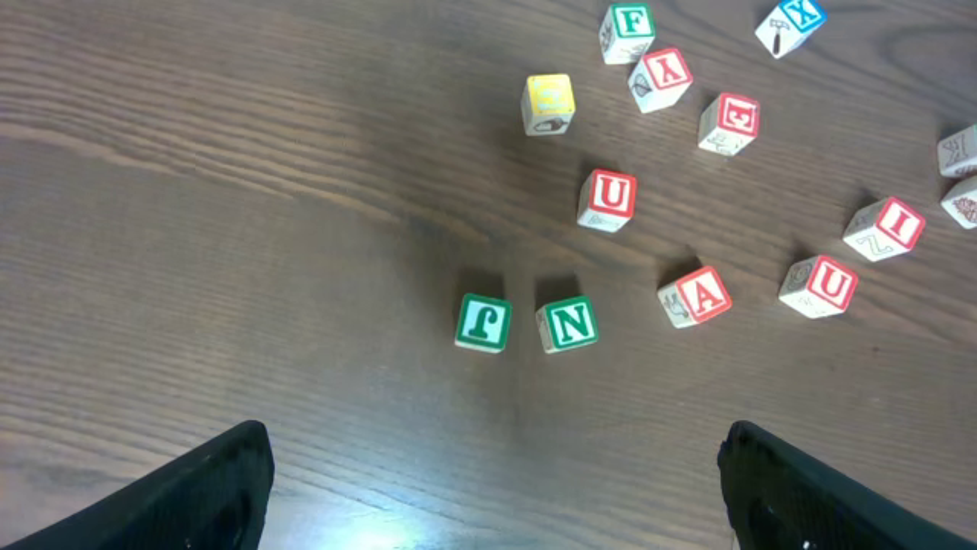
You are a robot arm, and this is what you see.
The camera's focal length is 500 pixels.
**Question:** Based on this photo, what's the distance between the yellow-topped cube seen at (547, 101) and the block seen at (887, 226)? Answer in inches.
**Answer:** 10.1 in

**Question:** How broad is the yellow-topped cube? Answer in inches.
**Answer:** 1.4 in

